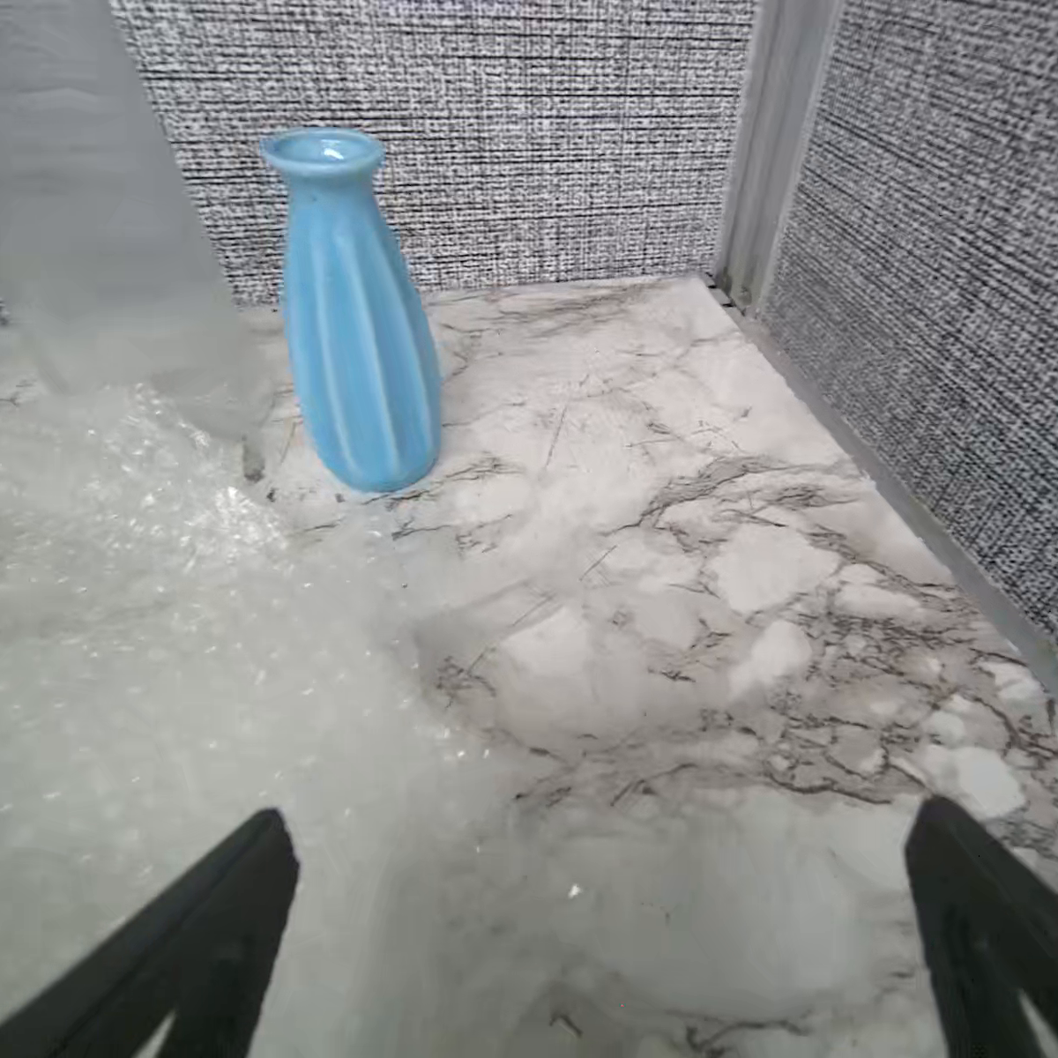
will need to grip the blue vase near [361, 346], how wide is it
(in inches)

~1.9 in

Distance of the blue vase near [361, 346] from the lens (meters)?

~0.219 m

